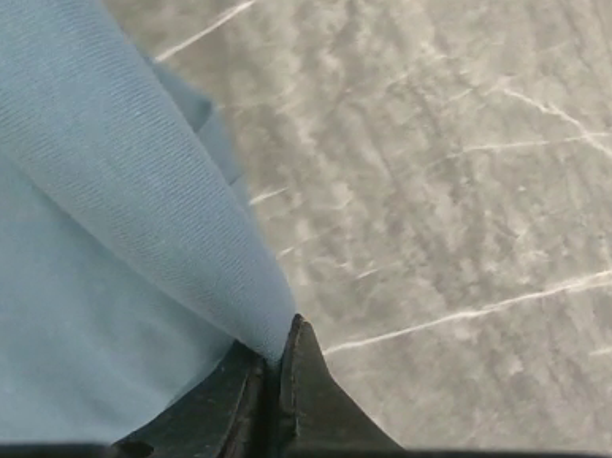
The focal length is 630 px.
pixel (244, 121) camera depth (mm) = 242
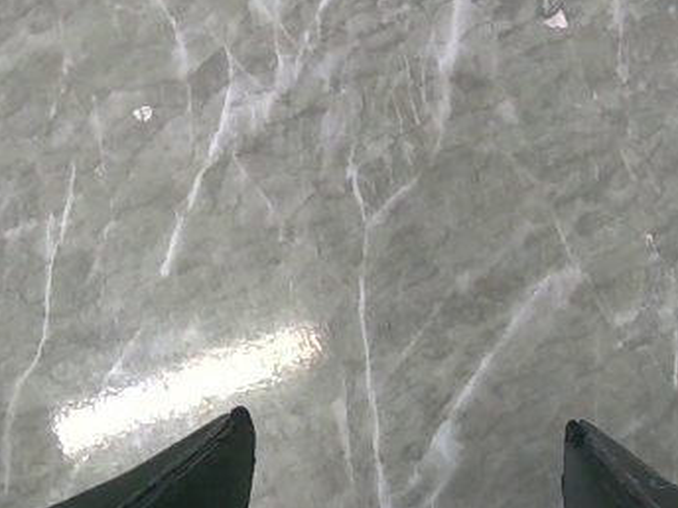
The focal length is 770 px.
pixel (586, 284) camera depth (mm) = 312
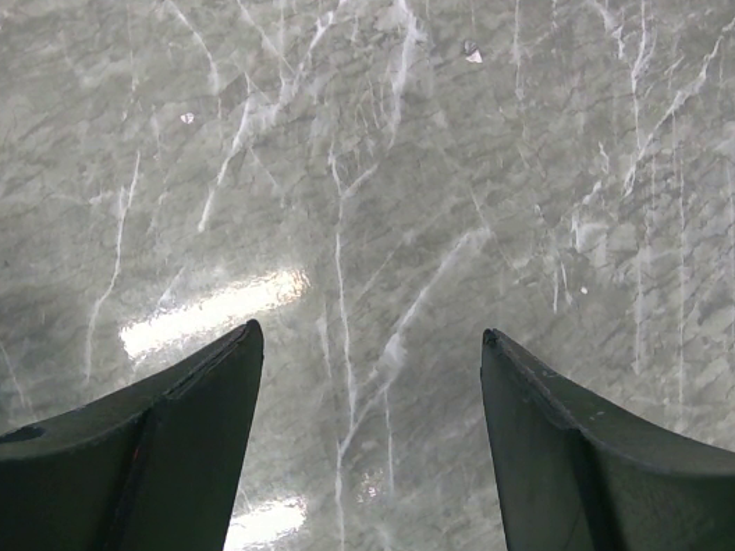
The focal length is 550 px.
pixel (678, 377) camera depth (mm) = 324
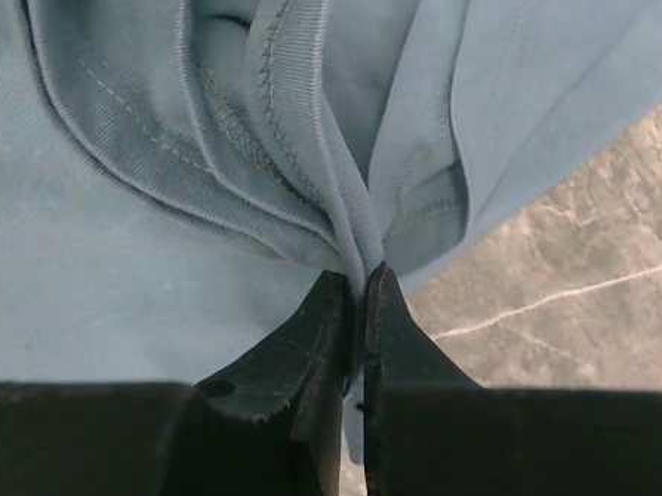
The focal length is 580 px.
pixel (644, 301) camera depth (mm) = 255
